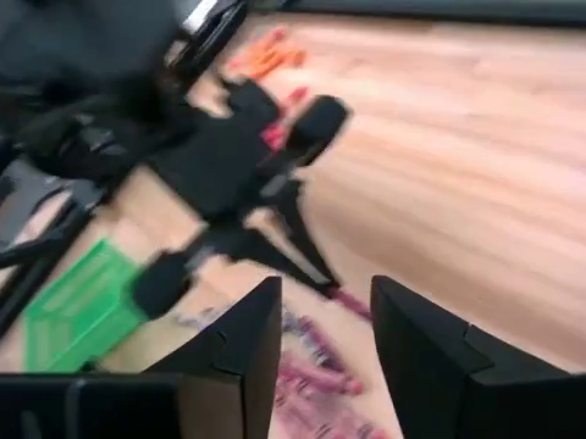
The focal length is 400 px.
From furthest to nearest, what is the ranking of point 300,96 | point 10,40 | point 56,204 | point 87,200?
1. point 56,204
2. point 87,200
3. point 300,96
4. point 10,40

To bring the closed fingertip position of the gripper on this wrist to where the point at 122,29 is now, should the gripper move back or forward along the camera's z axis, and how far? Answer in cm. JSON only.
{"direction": "forward", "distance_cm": 6.6}

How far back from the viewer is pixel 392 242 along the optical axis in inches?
14.05

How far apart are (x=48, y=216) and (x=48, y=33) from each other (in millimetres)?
623

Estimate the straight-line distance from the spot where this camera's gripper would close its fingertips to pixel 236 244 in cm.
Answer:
14.3

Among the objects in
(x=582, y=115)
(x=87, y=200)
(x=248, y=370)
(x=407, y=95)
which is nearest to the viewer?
(x=248, y=370)

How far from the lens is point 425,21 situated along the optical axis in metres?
0.462

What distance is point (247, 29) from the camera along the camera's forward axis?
0.658 m

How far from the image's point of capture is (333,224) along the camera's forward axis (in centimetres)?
39.6

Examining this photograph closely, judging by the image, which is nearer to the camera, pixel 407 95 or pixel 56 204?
pixel 407 95

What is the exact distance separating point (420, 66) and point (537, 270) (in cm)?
25.6

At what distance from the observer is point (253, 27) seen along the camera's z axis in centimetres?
65.1

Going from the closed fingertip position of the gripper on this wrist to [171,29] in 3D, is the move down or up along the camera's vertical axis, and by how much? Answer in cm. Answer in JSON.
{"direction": "up", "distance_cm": 10.6}

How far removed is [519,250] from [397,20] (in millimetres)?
331

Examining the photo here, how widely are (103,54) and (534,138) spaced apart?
33.1cm

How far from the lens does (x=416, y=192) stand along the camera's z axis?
14.45 inches

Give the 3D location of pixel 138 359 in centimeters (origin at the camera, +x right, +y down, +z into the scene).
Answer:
(-17.5, 15.8, 44.4)

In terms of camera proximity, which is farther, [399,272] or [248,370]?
[399,272]

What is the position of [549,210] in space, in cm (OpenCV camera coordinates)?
(19.8, -0.7, 30.3)

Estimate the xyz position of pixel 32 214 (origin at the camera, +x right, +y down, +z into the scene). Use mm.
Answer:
(-495, -10, 746)

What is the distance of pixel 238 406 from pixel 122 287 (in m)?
0.433

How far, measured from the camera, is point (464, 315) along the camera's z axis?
299mm

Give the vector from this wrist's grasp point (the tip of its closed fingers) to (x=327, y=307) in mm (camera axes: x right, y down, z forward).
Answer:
(21, 61, 248)

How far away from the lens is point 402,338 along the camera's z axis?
3.28 inches

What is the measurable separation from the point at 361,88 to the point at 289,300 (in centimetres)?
26.0

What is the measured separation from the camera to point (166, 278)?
230 millimetres

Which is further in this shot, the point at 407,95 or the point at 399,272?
the point at 407,95
